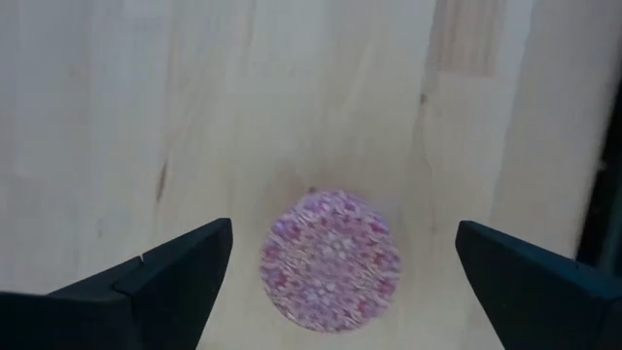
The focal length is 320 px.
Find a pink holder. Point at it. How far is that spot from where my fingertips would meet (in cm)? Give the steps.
Where the fingertips would meet: pixel (343, 233), depth ≈ 11.0 cm
Pink holder: pixel (330, 260), depth ≈ 13.6 cm
Ahead = object depth - fingertip depth = 13.6 - 11.0 = 2.6 cm
Right of the fingertips ≈ -0.3 cm
Down from the fingertips ≈ 1.6 cm
Straight-line distance = √(ahead² + right² + down²) = √(2.6² + (-0.3)² + 1.6²) = 3.1 cm
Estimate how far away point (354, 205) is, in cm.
13.5
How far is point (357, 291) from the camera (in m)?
0.136
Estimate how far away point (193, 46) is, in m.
0.174
